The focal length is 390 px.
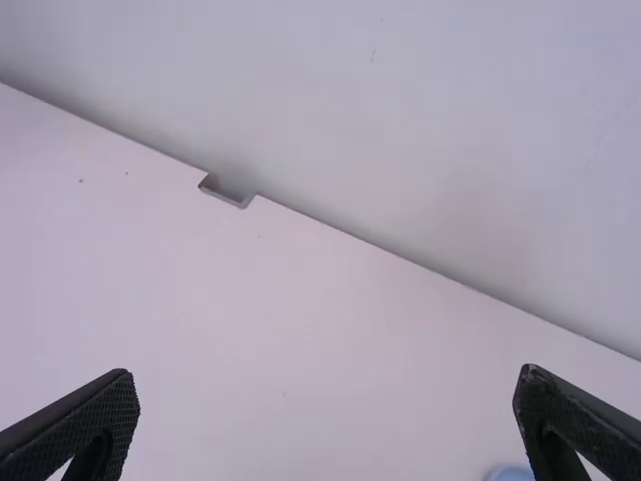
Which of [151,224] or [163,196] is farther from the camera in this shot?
[163,196]

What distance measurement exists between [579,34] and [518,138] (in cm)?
8.8

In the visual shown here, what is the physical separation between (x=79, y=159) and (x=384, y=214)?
365 mm

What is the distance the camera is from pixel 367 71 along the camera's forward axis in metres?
0.355

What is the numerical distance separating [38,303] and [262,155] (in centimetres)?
27.1

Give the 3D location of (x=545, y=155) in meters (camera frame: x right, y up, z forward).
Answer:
(0.200, 0.080, 0.348)

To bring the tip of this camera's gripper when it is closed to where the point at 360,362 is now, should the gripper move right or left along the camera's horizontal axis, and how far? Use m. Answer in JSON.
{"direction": "right", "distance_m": 0.036}

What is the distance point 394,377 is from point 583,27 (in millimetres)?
321

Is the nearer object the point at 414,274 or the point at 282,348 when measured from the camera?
the point at 282,348

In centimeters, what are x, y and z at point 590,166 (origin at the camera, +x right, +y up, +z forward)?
(23.5, 6.9, 34.1)

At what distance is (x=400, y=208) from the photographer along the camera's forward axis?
44.9cm

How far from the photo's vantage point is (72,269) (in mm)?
373

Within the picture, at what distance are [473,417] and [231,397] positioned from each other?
0.739 ft

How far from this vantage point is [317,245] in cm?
46.0

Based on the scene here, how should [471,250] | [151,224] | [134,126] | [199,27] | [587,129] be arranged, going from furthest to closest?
[134,126]
[471,250]
[151,224]
[199,27]
[587,129]

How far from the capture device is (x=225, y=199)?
0.470 meters

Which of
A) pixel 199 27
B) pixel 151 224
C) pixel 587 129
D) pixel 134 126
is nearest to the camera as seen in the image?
pixel 587 129

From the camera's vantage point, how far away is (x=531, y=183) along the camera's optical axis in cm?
37.1

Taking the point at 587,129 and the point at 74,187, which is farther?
the point at 74,187

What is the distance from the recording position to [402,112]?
0.370 m

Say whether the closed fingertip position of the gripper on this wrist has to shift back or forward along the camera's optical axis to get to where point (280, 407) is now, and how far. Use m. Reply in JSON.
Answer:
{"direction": "forward", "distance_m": 0.242}

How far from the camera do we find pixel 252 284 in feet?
1.335

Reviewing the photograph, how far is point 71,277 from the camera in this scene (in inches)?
14.48

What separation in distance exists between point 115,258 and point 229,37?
24.5 cm

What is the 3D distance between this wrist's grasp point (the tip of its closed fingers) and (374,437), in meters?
0.280

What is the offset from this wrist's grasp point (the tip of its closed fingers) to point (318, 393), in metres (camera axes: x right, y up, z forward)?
(-0.003, -0.098, 0.257)

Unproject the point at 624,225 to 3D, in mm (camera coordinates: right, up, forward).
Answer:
(285, 18, 366)
